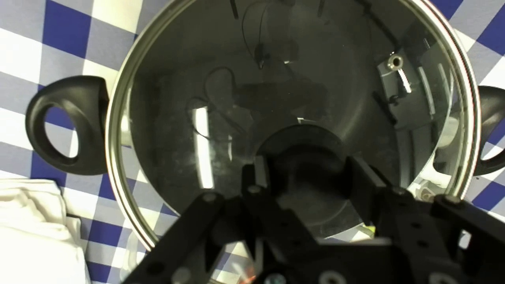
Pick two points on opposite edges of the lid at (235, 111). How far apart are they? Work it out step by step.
Physical size: about 23.3 cm
Endpoints: (106, 133), (470, 72)
Size in the image = sqrt((470 - 106)^2 + (133 - 72)^2) = 369 px
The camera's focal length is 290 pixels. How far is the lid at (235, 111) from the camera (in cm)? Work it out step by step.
Distance = focal length * physical size / size in the image = 290 * 23.3 / 369 = 18.3 cm
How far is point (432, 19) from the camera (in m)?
0.172
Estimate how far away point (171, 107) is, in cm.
19.1
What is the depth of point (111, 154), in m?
0.194
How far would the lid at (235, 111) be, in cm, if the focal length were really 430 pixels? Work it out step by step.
Distance = focal length * physical size / size in the image = 430 * 23.3 / 369 = 27.2 cm
